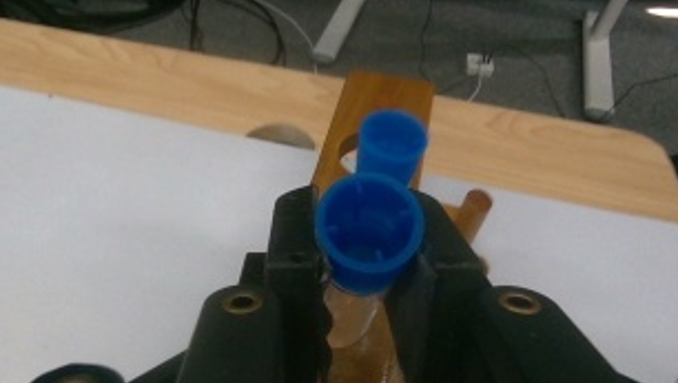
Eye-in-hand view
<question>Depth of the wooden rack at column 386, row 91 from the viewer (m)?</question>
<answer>roughly 0.189 m</answer>
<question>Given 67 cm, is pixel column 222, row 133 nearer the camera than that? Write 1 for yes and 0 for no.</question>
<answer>1</answer>
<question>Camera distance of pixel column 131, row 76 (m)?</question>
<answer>roughly 0.356 m</answer>
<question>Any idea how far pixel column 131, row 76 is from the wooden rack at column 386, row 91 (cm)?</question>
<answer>roughly 24.7 cm</answer>
